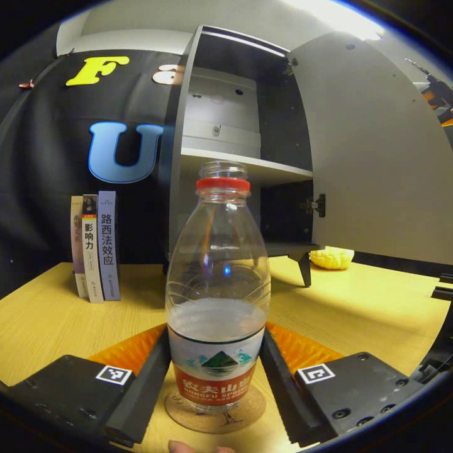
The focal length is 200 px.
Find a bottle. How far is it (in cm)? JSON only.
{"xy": [219, 277], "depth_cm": 9.4}
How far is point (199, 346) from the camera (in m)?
0.090
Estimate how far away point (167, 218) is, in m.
0.342
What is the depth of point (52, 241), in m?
0.580
